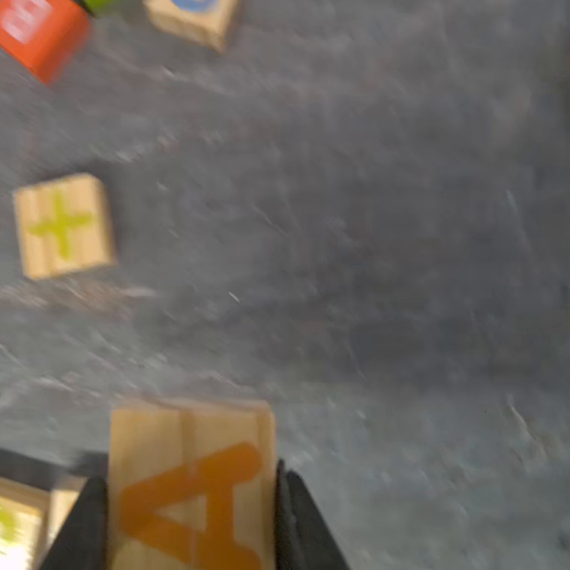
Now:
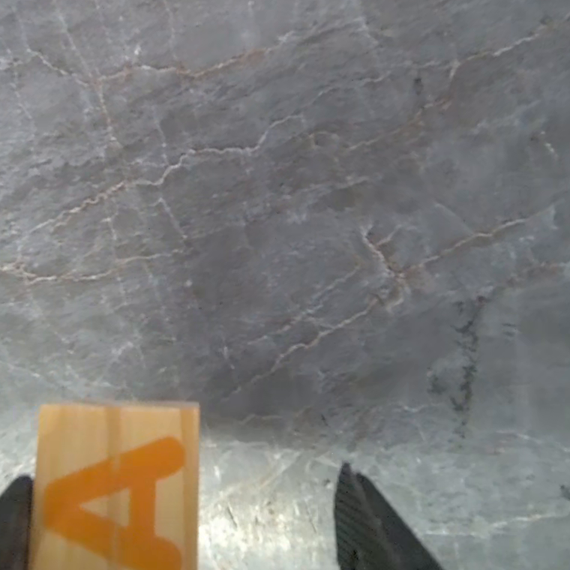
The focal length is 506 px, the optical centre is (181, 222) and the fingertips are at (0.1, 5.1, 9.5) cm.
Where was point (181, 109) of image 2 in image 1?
[369, 274]
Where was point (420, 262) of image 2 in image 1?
[556, 434]
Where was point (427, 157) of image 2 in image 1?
[568, 348]
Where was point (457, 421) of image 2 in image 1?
out of view
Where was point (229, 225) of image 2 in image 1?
[399, 373]
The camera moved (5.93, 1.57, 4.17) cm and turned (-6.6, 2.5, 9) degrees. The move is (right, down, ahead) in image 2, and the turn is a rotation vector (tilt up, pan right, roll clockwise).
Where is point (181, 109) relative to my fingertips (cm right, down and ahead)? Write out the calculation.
Match in image 1: (369, 274)
Lens distortion: small
With the camera's turn undone = (369, 274) rotated by (6.6, -2.5, -9) degrees = (345, 188)
Parallax in x = 345 − 181 = 164 px
Pixels from centre = 345 − 181 = 164 px
Depth = (focal length × move right − pixels from centre × move ahead) / parallax = (506 × 5.93 − 164 × 4.17) / 164 = (3000.58 − 683.88) / 164 = 2316.7 / 164 = 14.1 cm
Right of the camera ≈ 0.0 cm
Down from the camera ≈ -2.9 cm
From the fingertips = (right, down, depth) − fingertips = (0.0, -2.9, 14.1) − (0.1, 5.1, 9.5) = (-0.1, -8.0, 4.6) cm
Would closing now pinch that exact spot? no
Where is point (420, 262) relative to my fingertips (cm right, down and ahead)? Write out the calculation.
Match in image 1: (556, 434)
Lens distortion: small
With the camera's turn undone = (556, 434) rotated by (6.6, -2.5, -9) degrees = (533, 309)
Parallax in x = 533 − 420 = 113 px
Pixels from centre = 533 − 181 = 352 px
Depth = (focal length × move right − pixels from centre × move ahead) / parallax = (506 × 5.93 − 352 × 4.17) / 113 = (3000.58 − 1467.84) / 113 = 1532.74 / 113 = 13.6 cm
Right of the camera = (x − centre x) × depth / focal length = (420 − 181) × 13.6 / 506 = 6.4 cm
Down from the camera = (y − centre y) × depth / focal length = (262 − 222) × 13.6 / 506 = 1.1 cm
From the fingertips = (right, down, depth) − fingertips = (6.4, 1.1, 13.6) − (0.1, 5.1, 9.5) = (6.3, -4.0, 4.1) cm
Would closing now pinch that exact spot? no
